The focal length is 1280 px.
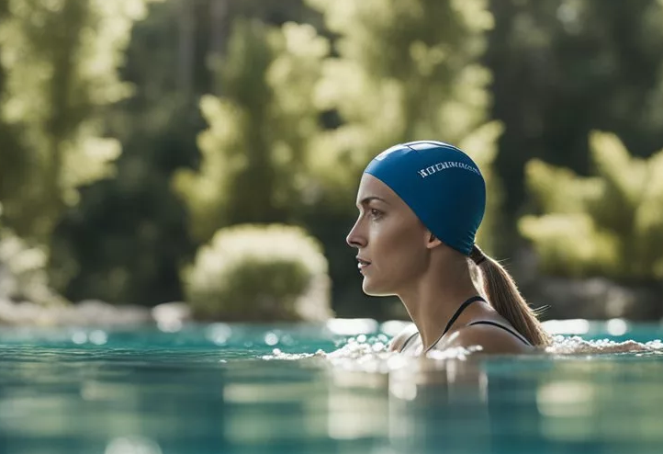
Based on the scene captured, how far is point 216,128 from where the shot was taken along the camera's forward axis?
2583cm

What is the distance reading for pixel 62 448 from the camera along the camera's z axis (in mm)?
3195

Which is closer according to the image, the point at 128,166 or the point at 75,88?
the point at 75,88

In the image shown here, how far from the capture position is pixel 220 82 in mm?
29126

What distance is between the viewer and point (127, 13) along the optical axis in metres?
26.4

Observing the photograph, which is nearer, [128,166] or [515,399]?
[515,399]

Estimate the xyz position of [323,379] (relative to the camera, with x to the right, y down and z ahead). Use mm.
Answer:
(-31, 611, 5161)

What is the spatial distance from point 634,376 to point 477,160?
17948 mm

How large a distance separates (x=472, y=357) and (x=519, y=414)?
150cm

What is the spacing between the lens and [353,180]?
25.5 m

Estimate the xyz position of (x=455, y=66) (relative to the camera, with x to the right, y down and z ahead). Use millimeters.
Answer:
(2482, -3220, 25874)

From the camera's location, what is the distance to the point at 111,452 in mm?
3131

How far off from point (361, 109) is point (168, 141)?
757 cm

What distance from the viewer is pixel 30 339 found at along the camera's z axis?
11396 millimetres

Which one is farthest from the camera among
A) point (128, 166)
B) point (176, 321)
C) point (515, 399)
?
point (128, 166)

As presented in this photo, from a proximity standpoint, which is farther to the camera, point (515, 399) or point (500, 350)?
point (500, 350)

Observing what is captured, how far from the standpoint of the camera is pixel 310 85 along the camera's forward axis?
1046 inches

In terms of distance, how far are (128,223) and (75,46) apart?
7622 mm

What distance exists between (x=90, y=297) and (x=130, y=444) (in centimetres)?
2780

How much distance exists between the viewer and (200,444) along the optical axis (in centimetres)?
325

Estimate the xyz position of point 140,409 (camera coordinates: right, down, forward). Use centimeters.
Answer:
(-61, 58, 411)

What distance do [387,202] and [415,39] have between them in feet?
67.0

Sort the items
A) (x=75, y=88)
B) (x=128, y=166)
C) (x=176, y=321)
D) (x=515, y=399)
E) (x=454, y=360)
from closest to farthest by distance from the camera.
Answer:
1. (x=515, y=399)
2. (x=454, y=360)
3. (x=176, y=321)
4. (x=75, y=88)
5. (x=128, y=166)
